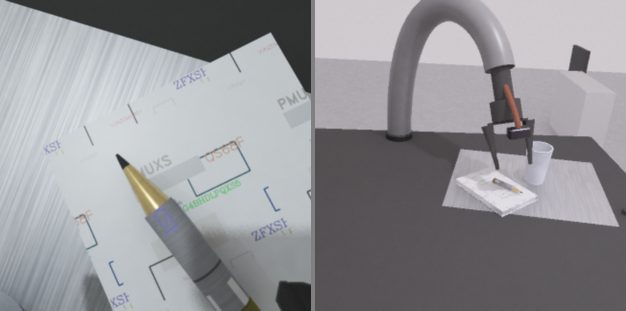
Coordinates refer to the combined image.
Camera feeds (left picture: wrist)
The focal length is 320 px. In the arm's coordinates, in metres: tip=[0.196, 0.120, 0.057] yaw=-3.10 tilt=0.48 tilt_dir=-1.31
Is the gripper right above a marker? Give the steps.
Marker: pixel (188, 245)
Going straight down, the gripper lands at: (150, 250)
Offset right in the image ~ 0.016 m
Offset up in the image ~ 0.004 m
Image right, in the arm's axes = (cos(yaw), sin(yaw)) = (cos(-3.10), sin(-3.10)) = (-0.999, -0.042)
Image up, in the arm's axes = (-sin(yaw), cos(yaw)) = (0.042, -0.999)
Move = offset right * image right + offset up * image up = 0.016 * (-0.999, -0.042) + 0.004 * (0.042, -0.999) = (-0.016, -0.005) m
Goal = tip + move = (0.196, 0.120) + (-0.016, -0.005) = (0.180, 0.115) m
Length of the move = sqrt((-0.016)**2 + (-0.005)**2) = 0.017 m
Lined up (within 0.02 m)? 0.017 < 0.02, so yes
